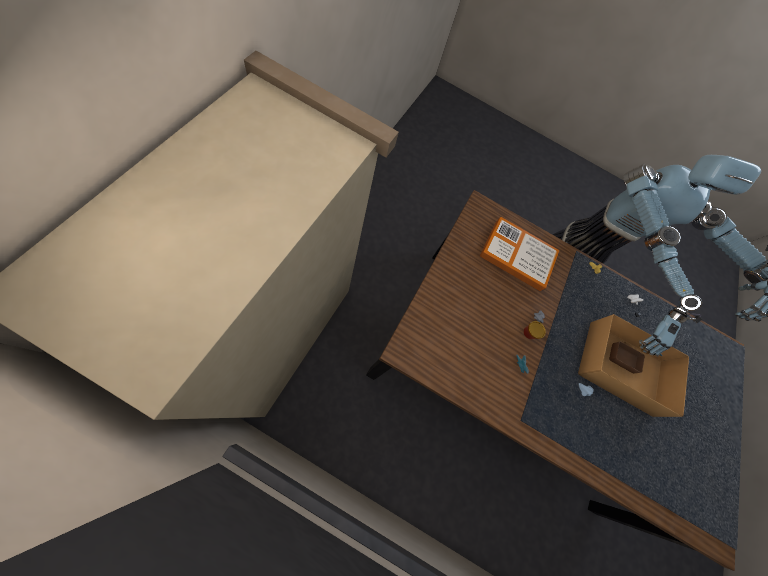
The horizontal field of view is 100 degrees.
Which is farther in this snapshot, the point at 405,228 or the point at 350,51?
the point at 405,228

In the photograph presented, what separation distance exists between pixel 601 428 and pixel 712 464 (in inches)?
21.99

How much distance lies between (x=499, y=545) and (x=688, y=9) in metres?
3.55

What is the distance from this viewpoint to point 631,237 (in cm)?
174.8

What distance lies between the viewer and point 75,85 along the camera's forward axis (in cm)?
64.7

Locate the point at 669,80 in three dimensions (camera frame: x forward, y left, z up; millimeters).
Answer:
(2426, -2142, 1557)

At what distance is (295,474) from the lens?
1.30 m

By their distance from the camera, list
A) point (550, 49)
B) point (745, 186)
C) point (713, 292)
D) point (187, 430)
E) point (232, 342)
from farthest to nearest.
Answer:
point (713, 292)
point (550, 49)
point (745, 186)
point (187, 430)
point (232, 342)

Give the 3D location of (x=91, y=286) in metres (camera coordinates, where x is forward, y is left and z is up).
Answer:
(0.706, 0.639, 0.003)

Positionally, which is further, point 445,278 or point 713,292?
point 713,292

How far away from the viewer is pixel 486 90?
3.12 meters

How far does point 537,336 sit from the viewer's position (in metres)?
1.50

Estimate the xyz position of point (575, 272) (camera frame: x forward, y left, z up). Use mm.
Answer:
(1739, -1030, 83)

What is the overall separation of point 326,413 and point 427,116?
2.69 metres

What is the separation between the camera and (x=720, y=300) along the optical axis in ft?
9.26

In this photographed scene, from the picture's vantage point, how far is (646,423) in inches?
58.84

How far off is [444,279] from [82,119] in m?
1.34

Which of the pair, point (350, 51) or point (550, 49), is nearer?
point (350, 51)

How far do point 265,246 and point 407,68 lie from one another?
223.0 centimetres

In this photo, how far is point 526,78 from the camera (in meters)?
2.88

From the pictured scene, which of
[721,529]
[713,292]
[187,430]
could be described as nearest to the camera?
[187,430]

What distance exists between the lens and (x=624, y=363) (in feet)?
5.03

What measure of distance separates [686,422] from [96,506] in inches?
84.72
